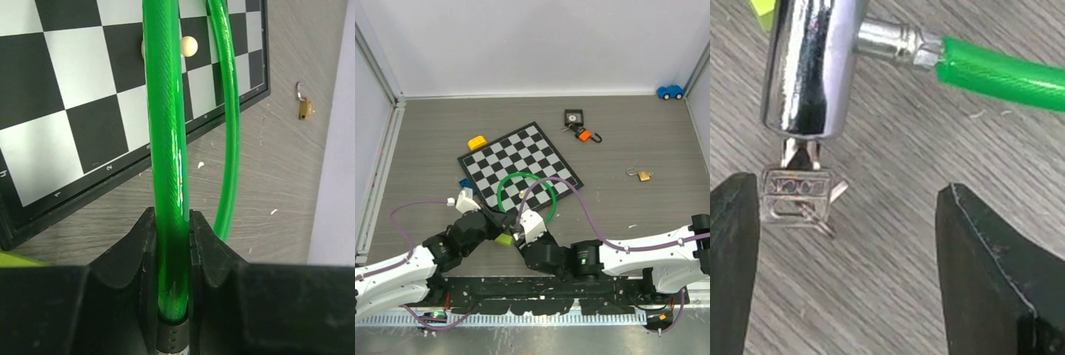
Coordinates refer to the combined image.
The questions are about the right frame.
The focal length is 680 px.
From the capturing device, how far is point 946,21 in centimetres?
24.0

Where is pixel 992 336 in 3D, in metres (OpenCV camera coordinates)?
(0.013, 0.020, 0.086)

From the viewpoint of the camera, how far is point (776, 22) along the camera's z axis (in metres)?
0.15

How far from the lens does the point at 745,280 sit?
13.1 centimetres

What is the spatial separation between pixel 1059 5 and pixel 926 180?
8.0cm

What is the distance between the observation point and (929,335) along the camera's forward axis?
24.0 centimetres

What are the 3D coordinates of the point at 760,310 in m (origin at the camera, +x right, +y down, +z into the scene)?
(-0.044, 0.045, 0.235)

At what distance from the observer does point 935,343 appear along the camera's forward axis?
0.24 m

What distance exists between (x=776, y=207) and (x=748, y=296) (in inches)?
1.50

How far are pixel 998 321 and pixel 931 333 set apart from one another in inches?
6.37

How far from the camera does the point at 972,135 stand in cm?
24.1

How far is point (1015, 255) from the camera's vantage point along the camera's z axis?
0.10 metres

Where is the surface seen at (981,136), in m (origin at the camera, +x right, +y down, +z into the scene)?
(0.033, -0.015, 0.241)

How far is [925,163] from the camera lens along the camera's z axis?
0.24m

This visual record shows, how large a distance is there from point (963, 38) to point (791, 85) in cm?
10.4

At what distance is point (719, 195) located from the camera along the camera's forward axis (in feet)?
0.42

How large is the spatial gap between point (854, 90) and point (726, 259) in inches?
5.36

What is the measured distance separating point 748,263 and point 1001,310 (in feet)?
0.22
